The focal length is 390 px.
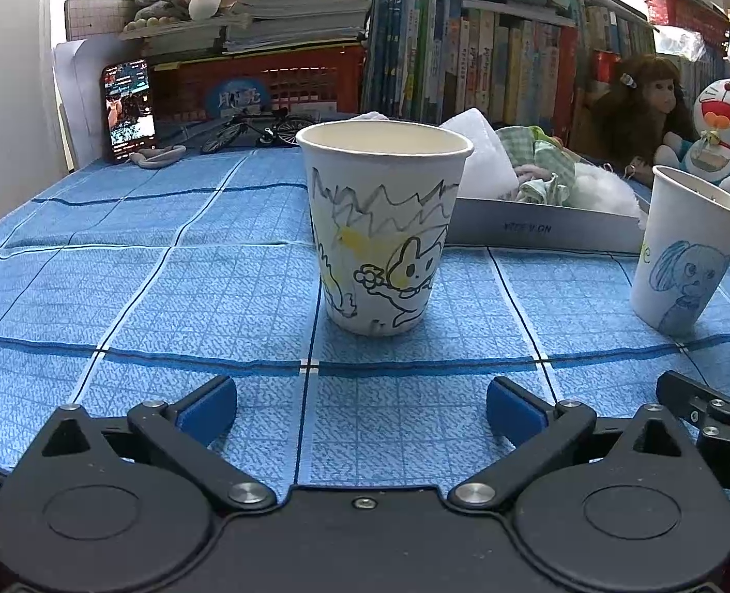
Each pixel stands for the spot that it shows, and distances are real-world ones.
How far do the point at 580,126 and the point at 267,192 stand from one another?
0.555m

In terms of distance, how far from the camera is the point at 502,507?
5.8 centimetres

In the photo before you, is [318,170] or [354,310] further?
[354,310]

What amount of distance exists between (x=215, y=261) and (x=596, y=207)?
0.956 feet

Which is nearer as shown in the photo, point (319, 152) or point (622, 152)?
point (319, 152)

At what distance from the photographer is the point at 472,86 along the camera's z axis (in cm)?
56.3

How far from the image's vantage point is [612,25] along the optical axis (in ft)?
1.579

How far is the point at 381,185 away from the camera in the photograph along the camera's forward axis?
0.139 metres

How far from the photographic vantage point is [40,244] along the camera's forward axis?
0.254 meters

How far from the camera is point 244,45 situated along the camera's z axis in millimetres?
460

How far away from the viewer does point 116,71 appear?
42.5cm

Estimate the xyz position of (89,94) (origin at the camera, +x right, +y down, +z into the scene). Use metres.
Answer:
(-0.406, -0.295, 0.402)

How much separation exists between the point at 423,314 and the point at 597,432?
0.122 meters

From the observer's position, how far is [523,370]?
17.1 centimetres

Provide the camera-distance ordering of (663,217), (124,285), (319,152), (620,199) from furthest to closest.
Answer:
(620,199)
(124,285)
(663,217)
(319,152)

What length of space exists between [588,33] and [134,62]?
778 mm

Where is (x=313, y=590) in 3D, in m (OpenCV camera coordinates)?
(-0.007, 0.039, 0.040)

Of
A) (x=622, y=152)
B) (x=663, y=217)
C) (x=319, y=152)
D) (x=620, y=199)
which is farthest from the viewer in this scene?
(x=622, y=152)

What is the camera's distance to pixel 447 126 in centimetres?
27.6

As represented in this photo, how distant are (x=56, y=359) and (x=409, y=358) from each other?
0.612 feet

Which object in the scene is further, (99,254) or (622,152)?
(622,152)

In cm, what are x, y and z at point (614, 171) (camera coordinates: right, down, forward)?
(40.2, -19.8, 50.3)

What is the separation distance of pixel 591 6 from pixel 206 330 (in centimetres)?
79.7
